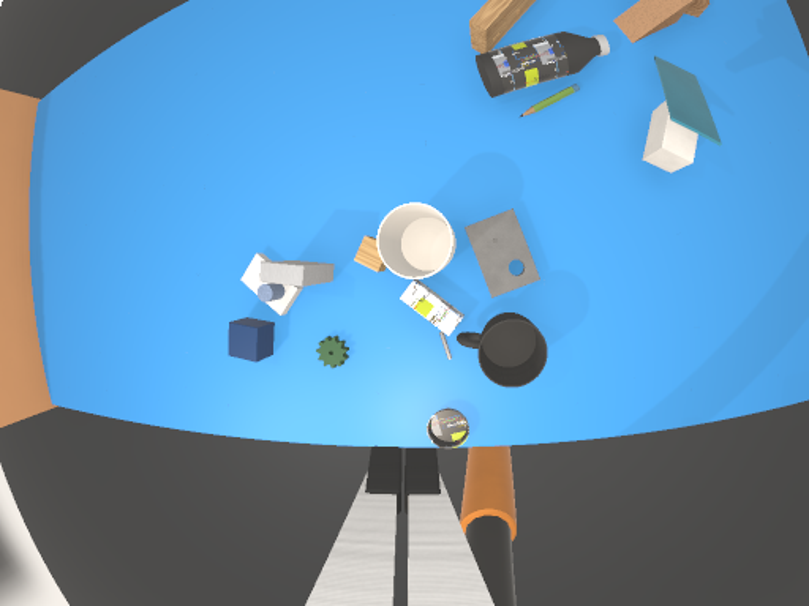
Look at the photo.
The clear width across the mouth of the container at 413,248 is 8 centimeters.
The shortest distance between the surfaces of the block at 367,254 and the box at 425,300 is 4 centimeters.
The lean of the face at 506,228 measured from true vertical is 90°.
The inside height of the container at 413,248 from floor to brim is 10 centimeters.
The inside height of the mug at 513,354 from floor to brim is 7 centimeters.
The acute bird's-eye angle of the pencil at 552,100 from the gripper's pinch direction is 32°.
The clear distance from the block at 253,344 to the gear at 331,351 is 8 centimeters.
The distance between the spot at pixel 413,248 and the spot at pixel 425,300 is 7 centimeters.
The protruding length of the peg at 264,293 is 4 centimeters.
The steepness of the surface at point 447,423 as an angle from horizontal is 0°.
